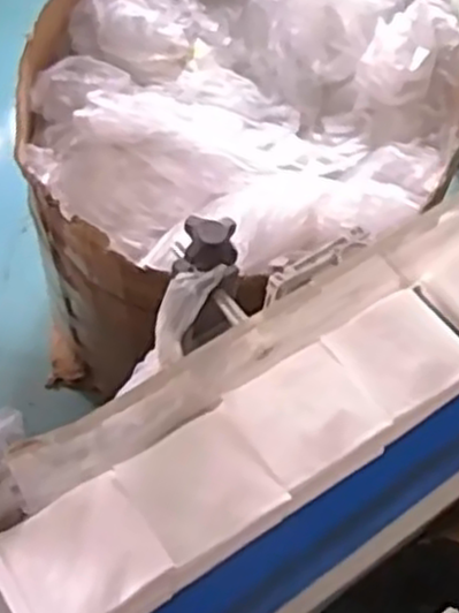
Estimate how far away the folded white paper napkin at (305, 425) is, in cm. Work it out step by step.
Edge pixels: (254, 448), (349, 375)
Real size ≈ 9.1 cm
Size in pixels = √((349 − 254)² + (448 − 375)²) = 120 px
Focal length ≈ 840 px
Depth = focal length × real size ÷ size in pixels = 840 × 9.1 ÷ 120 = 63.7 cm
